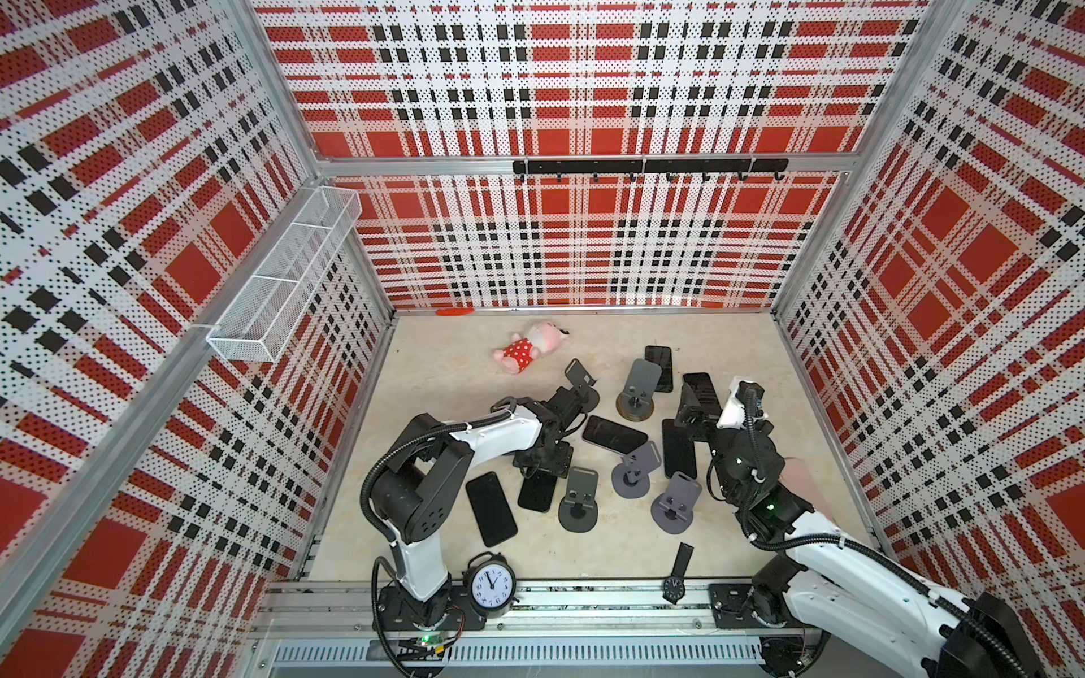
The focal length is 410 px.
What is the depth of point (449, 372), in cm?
109.4
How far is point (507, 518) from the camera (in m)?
0.85
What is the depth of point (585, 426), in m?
0.98
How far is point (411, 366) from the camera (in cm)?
110.6
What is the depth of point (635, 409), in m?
1.02
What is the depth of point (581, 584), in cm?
77.6
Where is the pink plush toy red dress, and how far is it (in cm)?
(539, 338), 106.9 cm
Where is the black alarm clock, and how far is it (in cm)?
(489, 579), 75.3 cm
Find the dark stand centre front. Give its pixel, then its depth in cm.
(577, 512), 85.9 cm
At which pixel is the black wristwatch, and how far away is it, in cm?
(673, 589), 76.6 cm
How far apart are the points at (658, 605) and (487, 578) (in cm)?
31.6
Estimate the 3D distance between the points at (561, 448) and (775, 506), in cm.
39.9
